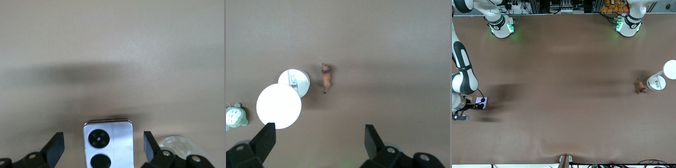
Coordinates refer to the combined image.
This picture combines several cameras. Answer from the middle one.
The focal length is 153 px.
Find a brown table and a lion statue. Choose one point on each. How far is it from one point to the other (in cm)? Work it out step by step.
Brown table: pixel (391, 38), depth: about 57.8 cm
Lion statue: pixel (326, 78), depth: about 54.9 cm
Difference across the image: about 28.9 cm
Depth difference = 57.8 - 54.9 = 2.9 cm
Distance = sqrt(difference across the image^2 + depth difference^2) = sqrt(28.9^2 + 2.9^2) = 29.0 cm
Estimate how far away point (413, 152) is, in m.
0.67
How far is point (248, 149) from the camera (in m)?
0.10
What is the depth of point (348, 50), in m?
0.59
